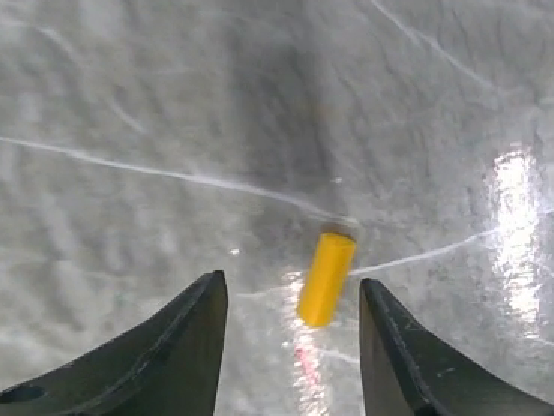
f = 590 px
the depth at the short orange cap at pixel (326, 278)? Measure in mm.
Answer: 195
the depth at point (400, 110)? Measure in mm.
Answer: 186
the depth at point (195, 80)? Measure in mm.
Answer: 193
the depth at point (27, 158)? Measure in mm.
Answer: 207
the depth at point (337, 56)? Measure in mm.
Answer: 185
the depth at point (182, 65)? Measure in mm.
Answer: 193
